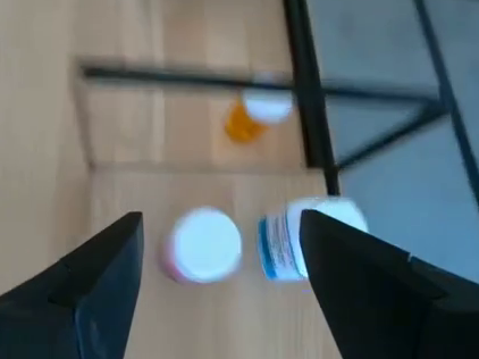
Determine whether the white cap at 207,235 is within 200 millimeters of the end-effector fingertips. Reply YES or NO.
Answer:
YES
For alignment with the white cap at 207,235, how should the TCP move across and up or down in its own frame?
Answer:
3 millimeters left, then 46 millimeters down
